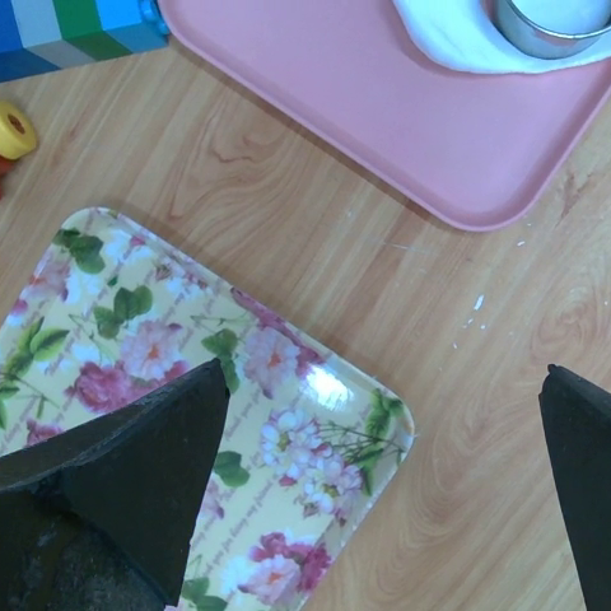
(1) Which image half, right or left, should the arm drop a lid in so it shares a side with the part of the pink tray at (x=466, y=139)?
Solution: Right.
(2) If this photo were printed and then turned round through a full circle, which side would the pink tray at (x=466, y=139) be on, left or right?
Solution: Right.
